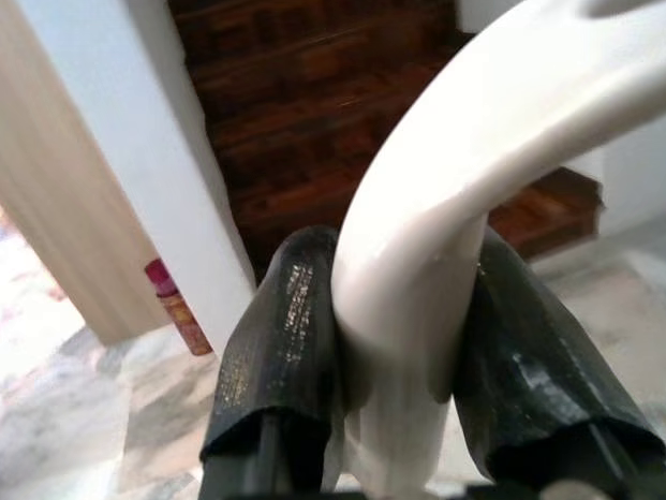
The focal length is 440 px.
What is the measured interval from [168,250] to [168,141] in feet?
0.725

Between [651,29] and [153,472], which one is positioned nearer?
[651,29]

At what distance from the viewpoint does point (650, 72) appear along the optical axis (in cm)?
6.3

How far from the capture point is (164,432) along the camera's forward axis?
1107 mm

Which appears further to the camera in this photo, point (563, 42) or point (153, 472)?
point (153, 472)

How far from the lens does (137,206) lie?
2.796 ft

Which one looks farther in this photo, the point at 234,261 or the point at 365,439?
the point at 234,261

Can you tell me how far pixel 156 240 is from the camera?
0.882m

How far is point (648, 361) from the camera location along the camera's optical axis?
91.3 centimetres

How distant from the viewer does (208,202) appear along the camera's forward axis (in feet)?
2.854

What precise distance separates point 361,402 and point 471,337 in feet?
0.071

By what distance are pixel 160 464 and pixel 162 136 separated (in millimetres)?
752

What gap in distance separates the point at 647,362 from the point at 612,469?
1053 mm

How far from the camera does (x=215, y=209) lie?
87.8 centimetres

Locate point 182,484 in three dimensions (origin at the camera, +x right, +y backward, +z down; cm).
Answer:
(-33.3, -97.2, 51.9)

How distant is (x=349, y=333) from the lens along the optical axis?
0.064 meters

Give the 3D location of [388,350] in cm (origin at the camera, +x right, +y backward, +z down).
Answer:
(0.8, -6.2, 1.4)

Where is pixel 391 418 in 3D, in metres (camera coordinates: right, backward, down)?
(0.010, -0.075, 0.029)

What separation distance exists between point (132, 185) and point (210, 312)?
32.1 centimetres

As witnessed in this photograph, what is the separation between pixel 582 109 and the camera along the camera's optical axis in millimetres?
66
